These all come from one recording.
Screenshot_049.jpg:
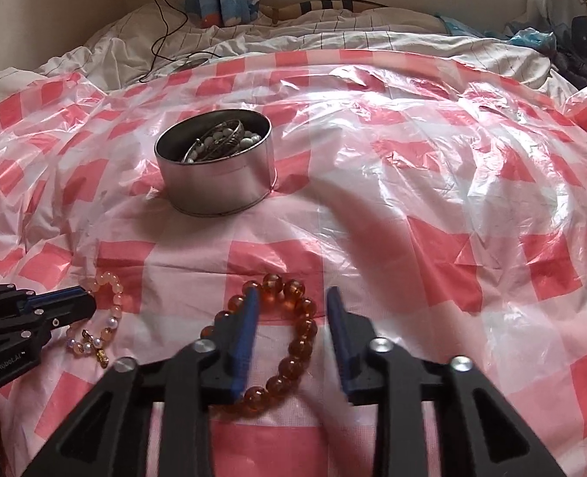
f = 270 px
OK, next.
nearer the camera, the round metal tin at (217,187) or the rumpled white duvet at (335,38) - the round metal tin
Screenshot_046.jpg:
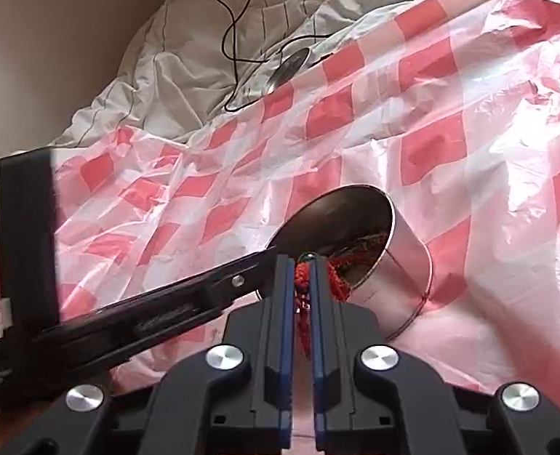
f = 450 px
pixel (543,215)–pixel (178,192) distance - 18.7 inches
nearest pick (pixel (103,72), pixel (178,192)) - pixel (178,192)
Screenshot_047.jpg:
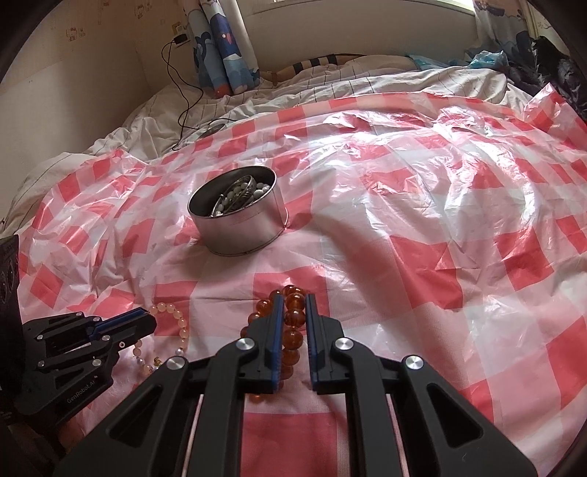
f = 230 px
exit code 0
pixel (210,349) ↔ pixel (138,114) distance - 33.8 inches
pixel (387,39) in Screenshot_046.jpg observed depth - 17.8 inches
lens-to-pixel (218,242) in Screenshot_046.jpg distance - 16.2 inches
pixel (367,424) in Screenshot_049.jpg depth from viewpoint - 3.6 inches
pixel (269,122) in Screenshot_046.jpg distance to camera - 22.2 inches
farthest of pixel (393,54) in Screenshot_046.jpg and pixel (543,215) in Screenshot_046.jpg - pixel (393,54) in Screenshot_046.jpg
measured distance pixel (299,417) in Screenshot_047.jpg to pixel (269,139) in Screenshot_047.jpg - 15.6 inches
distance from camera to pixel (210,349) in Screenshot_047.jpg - 5.7 inches
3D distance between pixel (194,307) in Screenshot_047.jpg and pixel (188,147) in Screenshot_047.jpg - 19.6 inches
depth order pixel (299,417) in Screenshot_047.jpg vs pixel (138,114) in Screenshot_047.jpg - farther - pixel (138,114) in Screenshot_047.jpg
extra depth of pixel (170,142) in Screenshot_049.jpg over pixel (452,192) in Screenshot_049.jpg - 1.5 inches
